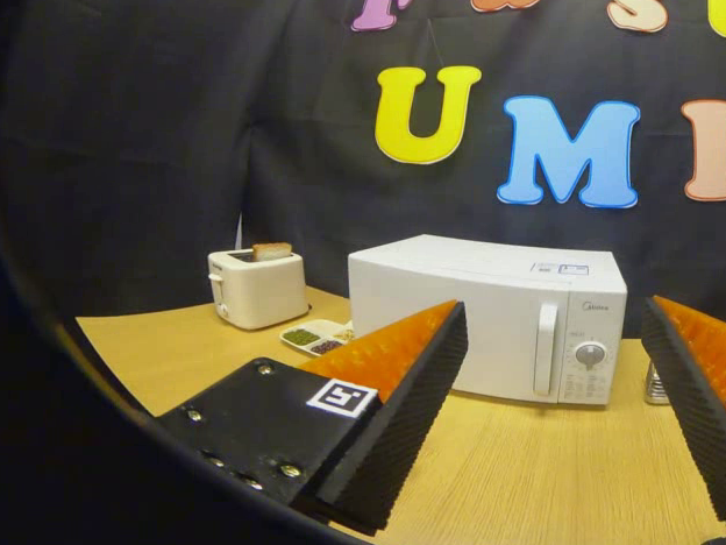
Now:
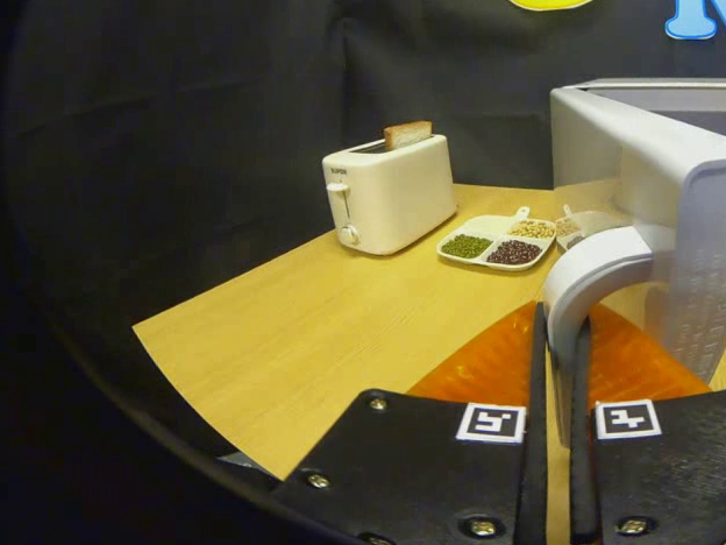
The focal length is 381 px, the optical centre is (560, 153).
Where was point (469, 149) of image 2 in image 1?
[330, 263]
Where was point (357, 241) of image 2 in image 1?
[228, 315]
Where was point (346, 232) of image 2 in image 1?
[220, 307]
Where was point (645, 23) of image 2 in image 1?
[483, 184]
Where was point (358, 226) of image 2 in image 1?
[229, 306]
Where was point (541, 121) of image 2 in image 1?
hidden
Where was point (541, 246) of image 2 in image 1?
hidden
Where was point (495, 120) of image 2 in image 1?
[351, 245]
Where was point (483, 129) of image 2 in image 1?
[342, 251]
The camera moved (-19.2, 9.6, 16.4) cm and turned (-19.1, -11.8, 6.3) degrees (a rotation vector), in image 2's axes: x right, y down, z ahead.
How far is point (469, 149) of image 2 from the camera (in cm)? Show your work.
In image 1: (330, 263)
Lens distortion: too large to triangulate
Depth ≈ 89.1 cm
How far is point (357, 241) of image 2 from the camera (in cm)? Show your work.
In image 1: (228, 315)
Lens distortion: too large to triangulate
Depth ≈ 48.5 cm
